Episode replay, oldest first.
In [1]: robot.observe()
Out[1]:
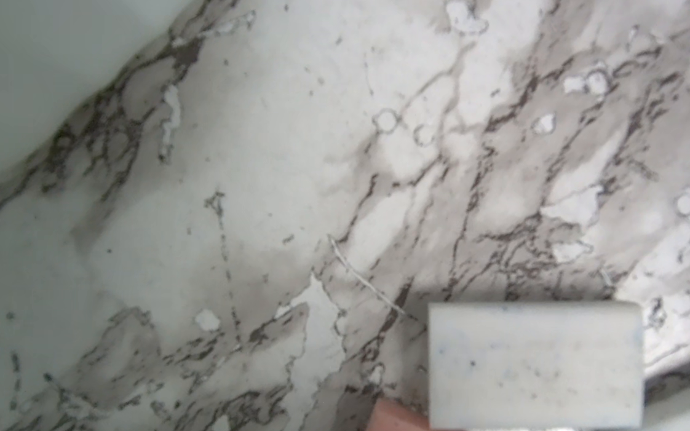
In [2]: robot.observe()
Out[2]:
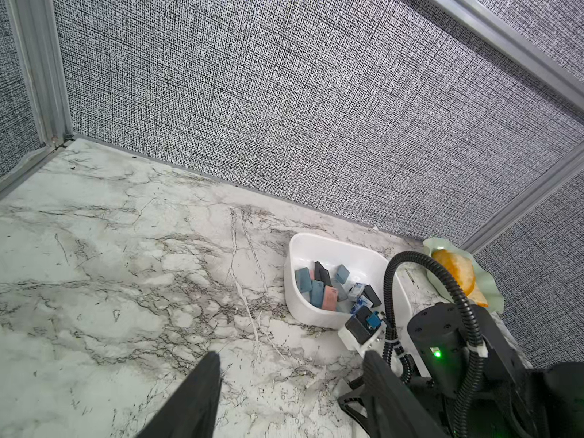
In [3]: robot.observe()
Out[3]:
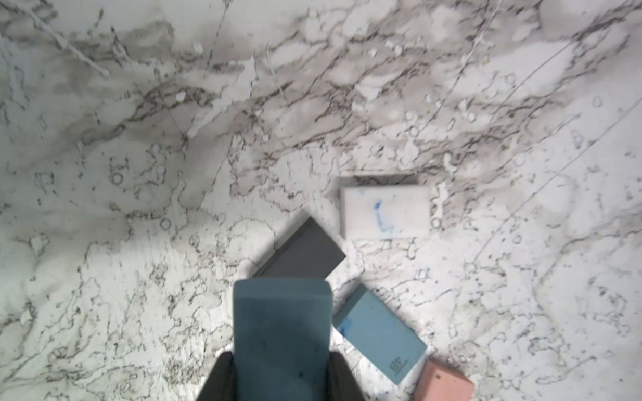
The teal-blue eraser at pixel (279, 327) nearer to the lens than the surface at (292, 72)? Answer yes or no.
Yes.
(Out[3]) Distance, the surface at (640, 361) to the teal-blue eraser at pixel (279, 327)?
About 25.0 cm.
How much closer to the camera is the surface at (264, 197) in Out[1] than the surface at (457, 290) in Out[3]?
11.3 cm.
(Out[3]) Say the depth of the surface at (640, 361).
About 23.5 cm.
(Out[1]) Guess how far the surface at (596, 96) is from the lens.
About 8.3 cm.
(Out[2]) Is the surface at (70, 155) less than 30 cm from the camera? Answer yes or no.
No.
